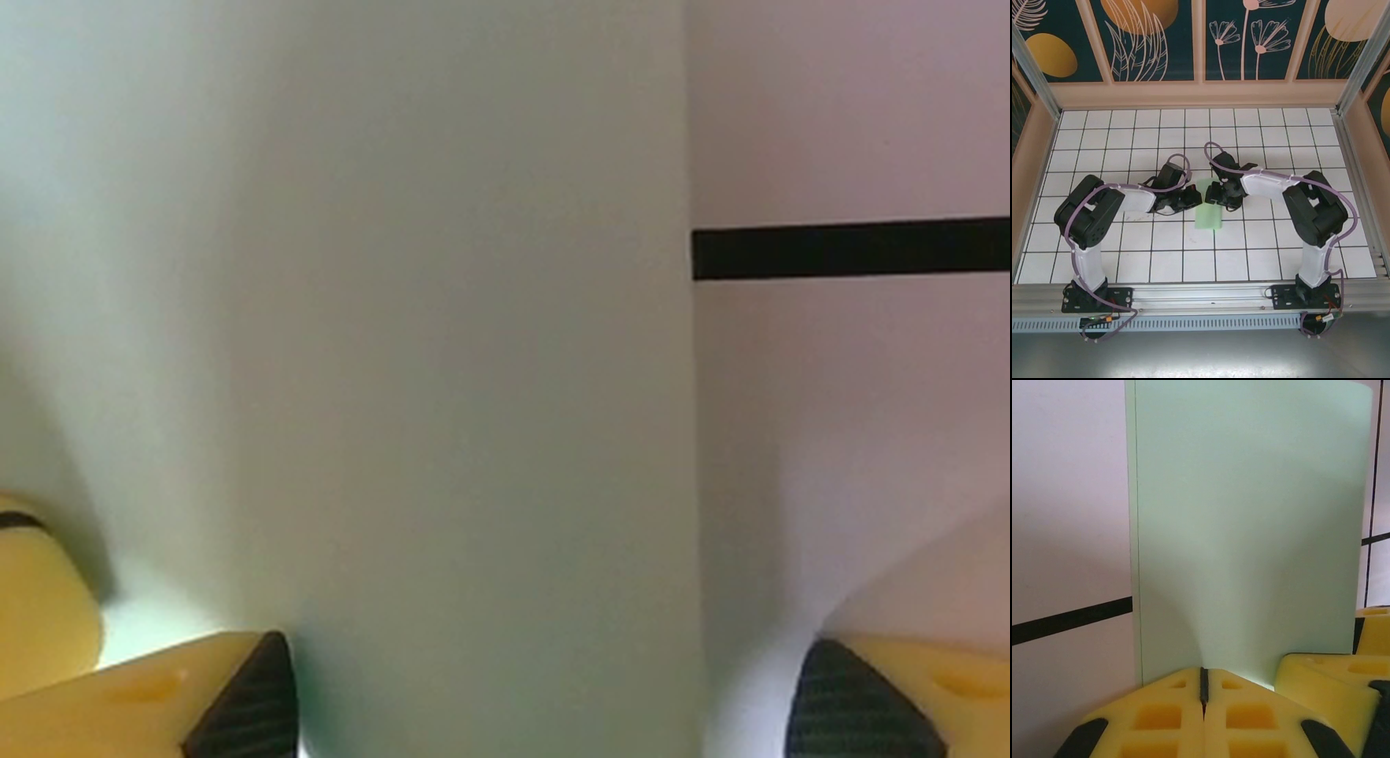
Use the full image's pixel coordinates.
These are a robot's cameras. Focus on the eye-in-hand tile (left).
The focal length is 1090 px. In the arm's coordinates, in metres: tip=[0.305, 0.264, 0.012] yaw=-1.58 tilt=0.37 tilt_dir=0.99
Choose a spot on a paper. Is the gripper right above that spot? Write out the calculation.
Paper: pixel (265, 164)
Where the gripper would land: (567, 667)
Gap right in the image ≈ -0.025 m
Gap up in the image ≈ 0.045 m
Image right, in the arm's axes = (cos(yaw), sin(yaw)) = (cos(-1.58), sin(-1.58)) = (-0.009, -1.000)
Image up, in the arm's axes = (-sin(yaw), cos(yaw)) = (1.000, -0.009)
Move = gap right × image right + gap up × image up = -0.025 × (-0.009, -1.000) + 0.045 × (1.000, -0.009) = (0.045, 0.025) m
Target = tip + move = (0.305, 0.264) + (0.045, 0.025) = (0.350, 0.289) m
Length of the move = √(0.045² + 0.025²) = 0.051 m
Lined up (within 0.02 m)? 0.051 ≥ 0.02, so no
